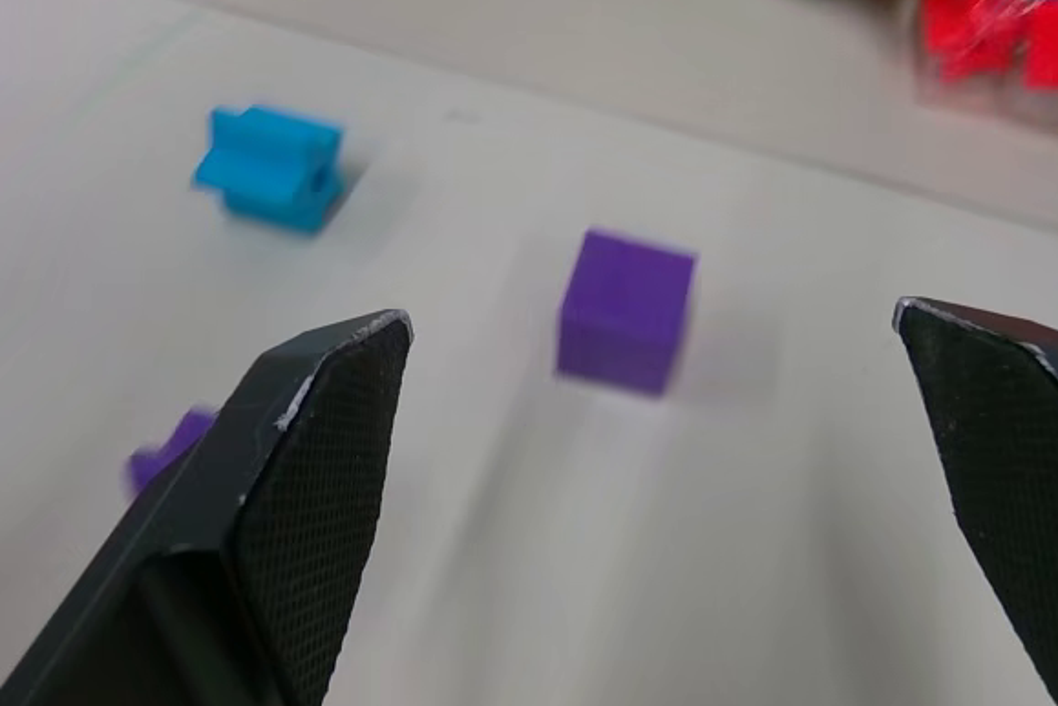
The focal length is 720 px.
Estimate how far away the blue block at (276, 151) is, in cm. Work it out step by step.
True span ≈ 3.1 cm
Opposite edges: (259, 218), (287, 114)
Span in pixels = √((287 - 259)² + (218 - 114)²) = 108 px
Depth = focal length · true span / span in pixels = 720 · 3.1 / 108 = 20.7 cm
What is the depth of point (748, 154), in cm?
23.9
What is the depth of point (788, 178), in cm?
23.3
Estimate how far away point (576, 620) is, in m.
0.146
